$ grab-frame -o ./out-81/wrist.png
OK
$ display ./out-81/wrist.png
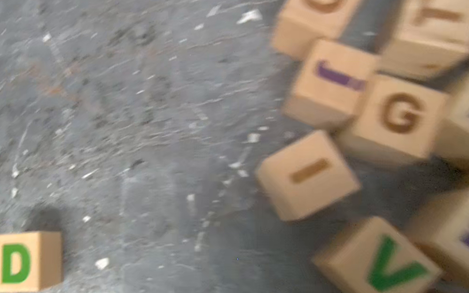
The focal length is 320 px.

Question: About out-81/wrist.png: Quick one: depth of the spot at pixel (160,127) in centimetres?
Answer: 19.5 cm.

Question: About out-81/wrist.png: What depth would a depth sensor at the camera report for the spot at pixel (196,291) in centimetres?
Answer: 17.7 cm.

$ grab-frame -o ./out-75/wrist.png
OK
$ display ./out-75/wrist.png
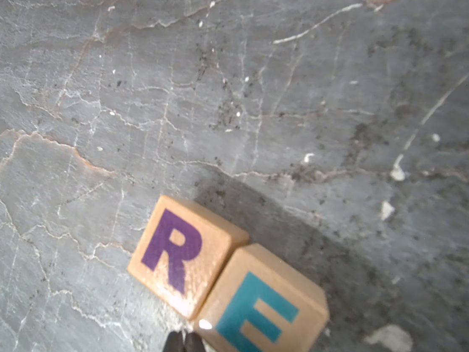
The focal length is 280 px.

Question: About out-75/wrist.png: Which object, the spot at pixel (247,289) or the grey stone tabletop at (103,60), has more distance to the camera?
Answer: The grey stone tabletop at (103,60).

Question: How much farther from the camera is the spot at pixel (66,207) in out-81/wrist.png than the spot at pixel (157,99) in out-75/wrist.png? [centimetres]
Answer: 4.3 cm.

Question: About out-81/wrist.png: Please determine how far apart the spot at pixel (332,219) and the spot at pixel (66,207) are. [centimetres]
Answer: 15.5 cm.

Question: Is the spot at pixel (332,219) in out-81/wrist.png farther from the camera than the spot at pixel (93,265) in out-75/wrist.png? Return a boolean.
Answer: True

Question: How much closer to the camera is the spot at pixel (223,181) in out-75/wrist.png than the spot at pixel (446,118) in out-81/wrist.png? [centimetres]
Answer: 5.4 cm.

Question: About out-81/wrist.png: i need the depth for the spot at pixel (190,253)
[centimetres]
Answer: 18.1 cm.

